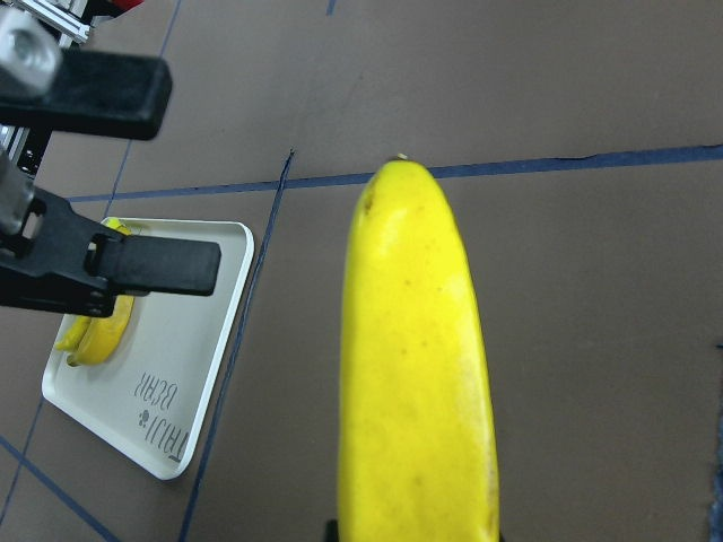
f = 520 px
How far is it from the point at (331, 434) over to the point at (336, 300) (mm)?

Looks like 110 mm.

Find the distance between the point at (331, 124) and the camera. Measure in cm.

53 cm or so.

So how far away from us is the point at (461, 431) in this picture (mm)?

109 mm from the camera.

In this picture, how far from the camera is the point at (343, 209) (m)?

I'd estimate 0.48 m.

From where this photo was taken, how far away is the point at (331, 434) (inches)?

Its depth is about 16 in.

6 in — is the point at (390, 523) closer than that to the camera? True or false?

true

